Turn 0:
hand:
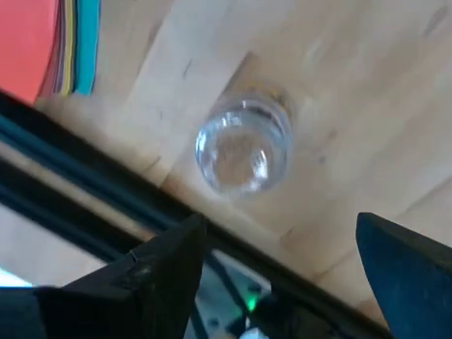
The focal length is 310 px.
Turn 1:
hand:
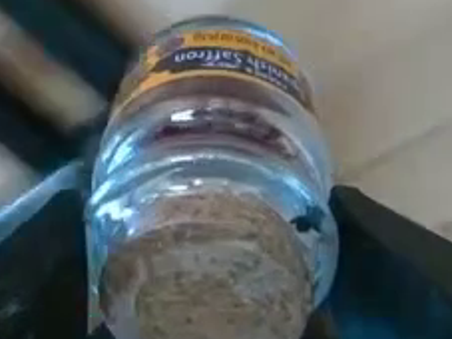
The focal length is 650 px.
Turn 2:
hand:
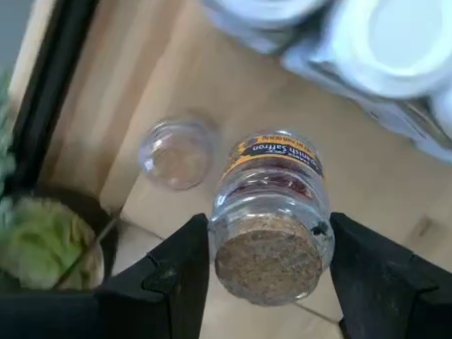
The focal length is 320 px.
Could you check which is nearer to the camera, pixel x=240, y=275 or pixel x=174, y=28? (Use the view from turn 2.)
pixel x=240, y=275
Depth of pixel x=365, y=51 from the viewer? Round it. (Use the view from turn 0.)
6 inches
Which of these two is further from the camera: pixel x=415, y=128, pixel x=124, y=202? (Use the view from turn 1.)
pixel x=415, y=128
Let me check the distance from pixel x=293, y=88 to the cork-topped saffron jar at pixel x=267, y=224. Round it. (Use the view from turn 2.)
6 inches
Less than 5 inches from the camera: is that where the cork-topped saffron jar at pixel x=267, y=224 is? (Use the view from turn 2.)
yes
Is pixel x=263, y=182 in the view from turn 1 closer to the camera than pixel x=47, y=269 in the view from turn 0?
yes
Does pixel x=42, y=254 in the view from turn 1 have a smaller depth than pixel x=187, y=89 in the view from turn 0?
yes
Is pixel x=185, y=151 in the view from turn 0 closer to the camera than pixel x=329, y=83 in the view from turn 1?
yes
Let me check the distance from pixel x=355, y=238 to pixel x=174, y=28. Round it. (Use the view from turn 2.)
8 inches
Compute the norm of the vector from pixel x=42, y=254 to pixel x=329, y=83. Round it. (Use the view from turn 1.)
7 inches
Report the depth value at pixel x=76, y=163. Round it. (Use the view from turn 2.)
11 inches
